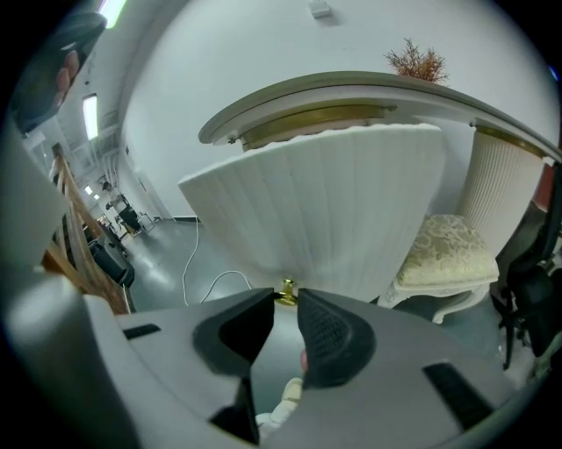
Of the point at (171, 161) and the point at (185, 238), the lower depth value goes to the point at (171, 161).
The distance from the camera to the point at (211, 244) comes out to one thousand one hundred ninety millimetres.
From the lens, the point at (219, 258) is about one thousand twelve millimetres away.
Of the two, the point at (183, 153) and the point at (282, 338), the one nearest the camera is the point at (282, 338).
